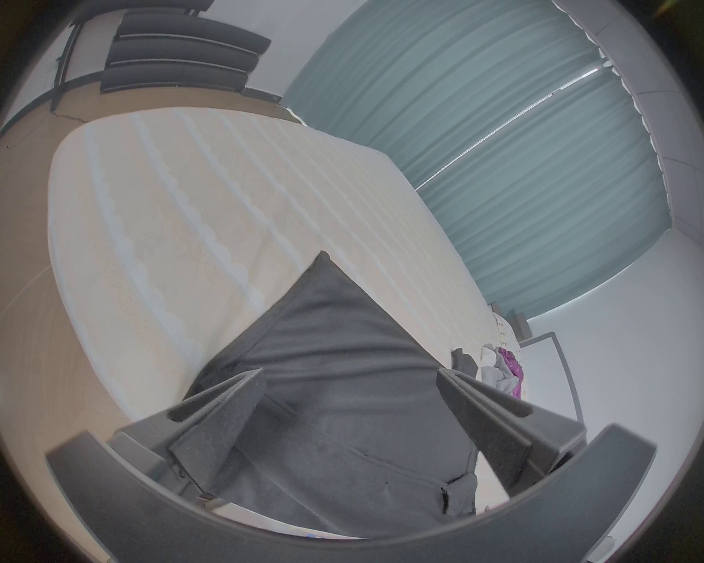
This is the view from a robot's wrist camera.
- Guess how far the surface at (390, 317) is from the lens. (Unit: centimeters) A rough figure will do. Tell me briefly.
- Its depth is about 31 cm.
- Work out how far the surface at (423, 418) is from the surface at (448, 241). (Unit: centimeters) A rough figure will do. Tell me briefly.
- ~117 cm
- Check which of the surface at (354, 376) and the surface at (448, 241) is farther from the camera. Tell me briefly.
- The surface at (448, 241).
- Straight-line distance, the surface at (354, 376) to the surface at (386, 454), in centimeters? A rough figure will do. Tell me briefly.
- Straight line: 11 cm.
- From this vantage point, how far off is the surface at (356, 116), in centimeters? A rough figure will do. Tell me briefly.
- I'd estimate 136 cm.
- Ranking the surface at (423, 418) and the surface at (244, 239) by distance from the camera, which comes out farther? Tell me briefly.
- That's the surface at (423, 418).
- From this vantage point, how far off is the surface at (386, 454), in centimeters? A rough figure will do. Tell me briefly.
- Estimated at 18 cm.
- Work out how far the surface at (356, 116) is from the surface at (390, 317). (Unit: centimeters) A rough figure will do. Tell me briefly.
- Approximately 186 cm.
